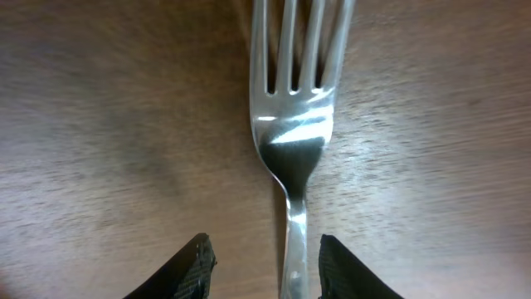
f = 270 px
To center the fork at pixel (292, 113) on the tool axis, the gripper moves 0.01 m to the right and 0.05 m up.
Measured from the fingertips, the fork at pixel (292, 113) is 0.05 m away.
